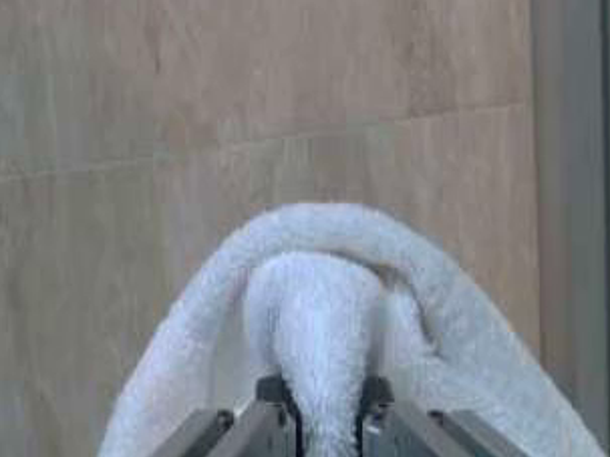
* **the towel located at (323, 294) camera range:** 199 millimetres
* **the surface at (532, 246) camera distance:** 452 millimetres
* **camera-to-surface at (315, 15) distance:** 423 millimetres
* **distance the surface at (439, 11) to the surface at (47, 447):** 343 millimetres
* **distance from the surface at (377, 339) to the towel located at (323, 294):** 19 millimetres
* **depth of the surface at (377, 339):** 199 millimetres
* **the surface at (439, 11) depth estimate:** 431 millimetres
